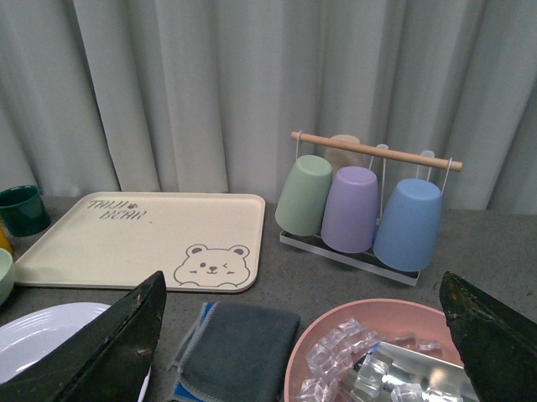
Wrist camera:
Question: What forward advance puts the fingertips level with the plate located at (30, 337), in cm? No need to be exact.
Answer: 18 centimetres

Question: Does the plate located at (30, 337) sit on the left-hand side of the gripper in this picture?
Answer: yes

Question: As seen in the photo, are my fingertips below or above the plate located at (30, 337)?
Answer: above

